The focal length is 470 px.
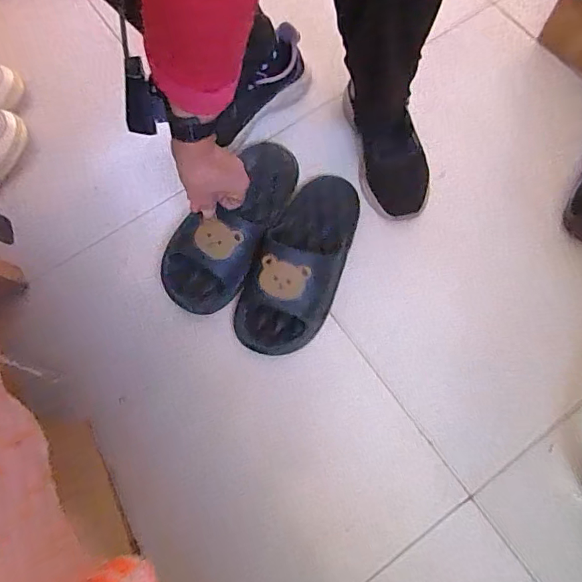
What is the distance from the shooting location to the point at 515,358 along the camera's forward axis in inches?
27.19

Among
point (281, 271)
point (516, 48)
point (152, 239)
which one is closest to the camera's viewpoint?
point (281, 271)

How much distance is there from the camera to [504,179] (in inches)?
33.45

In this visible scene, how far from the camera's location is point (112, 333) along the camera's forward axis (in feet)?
2.324

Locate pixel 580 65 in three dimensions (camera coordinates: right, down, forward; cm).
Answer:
(47.7, -37.0, 77.8)

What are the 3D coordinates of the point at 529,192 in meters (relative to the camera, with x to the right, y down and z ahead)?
(0.406, -0.168, 0.806)

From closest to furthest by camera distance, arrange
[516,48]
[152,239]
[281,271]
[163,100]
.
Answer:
1. [163,100]
2. [281,271]
3. [152,239]
4. [516,48]

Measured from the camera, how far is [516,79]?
84.7 cm

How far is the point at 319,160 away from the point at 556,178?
38.9cm

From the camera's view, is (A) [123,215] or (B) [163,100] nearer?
(B) [163,100]

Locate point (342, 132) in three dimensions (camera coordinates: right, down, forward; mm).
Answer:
(84, -258, 769)

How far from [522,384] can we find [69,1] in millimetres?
1077

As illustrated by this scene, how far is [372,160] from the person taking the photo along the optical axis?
0.714m

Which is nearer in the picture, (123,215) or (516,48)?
(123,215)

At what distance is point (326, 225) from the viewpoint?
2.347 feet

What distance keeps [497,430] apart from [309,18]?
0.715m

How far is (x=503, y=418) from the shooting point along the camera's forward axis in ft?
2.140

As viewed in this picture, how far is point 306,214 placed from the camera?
724 millimetres

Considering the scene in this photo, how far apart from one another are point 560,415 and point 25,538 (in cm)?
66.1

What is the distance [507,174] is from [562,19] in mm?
249

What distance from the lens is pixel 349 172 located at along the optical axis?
2.465ft

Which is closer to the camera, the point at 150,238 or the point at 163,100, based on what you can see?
the point at 163,100

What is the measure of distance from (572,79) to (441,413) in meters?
0.594
